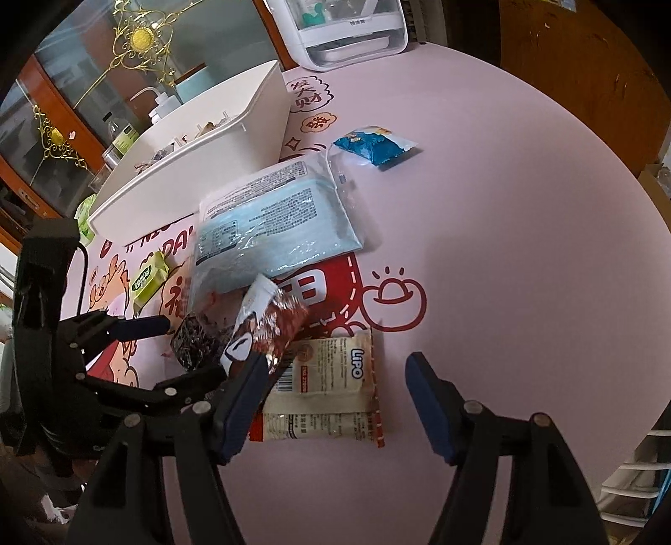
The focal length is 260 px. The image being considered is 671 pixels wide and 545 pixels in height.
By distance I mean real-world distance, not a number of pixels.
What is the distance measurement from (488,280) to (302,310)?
0.122m

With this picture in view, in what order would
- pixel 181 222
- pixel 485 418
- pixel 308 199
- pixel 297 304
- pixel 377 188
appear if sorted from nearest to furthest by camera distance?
pixel 485 418 < pixel 297 304 < pixel 308 199 < pixel 377 188 < pixel 181 222

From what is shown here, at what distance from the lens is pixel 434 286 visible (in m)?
0.157

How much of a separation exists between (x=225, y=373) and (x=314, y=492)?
95 millimetres

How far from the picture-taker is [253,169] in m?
0.216

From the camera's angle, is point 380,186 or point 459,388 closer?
point 459,388

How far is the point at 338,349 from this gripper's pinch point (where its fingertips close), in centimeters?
1.4

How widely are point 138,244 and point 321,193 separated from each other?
293 millimetres

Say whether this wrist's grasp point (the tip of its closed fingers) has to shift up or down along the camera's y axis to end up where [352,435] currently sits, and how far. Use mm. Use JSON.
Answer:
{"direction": "down", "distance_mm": 40}

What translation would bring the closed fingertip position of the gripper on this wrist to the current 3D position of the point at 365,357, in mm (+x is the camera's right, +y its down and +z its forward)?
(15, 1, 8)

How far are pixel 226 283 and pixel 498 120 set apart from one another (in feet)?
1.121

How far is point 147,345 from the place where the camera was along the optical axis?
0.658ft

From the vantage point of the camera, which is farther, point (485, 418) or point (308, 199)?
point (308, 199)

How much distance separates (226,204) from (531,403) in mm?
277

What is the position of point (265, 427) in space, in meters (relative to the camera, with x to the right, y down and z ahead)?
(-0.043, 0.085, 0.136)

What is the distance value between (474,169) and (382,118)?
135mm

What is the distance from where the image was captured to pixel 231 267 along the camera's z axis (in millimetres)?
175

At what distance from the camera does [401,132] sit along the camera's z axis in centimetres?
23.3

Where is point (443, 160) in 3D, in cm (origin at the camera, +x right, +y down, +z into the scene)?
(10.0, -11.8, 20.1)

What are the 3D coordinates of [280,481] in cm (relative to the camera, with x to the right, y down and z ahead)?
(-3.5, 12.2, 12.6)

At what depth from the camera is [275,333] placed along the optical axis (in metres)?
0.146

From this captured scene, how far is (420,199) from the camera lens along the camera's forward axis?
0.188 metres

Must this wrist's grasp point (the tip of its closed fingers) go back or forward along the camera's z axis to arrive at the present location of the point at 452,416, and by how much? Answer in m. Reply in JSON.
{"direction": "back", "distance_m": 0.059}

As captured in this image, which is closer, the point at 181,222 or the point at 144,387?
the point at 144,387

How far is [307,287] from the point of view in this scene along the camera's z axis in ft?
0.592

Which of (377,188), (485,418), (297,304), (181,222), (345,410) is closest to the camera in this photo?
(485,418)

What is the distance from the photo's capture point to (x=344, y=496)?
0.115m
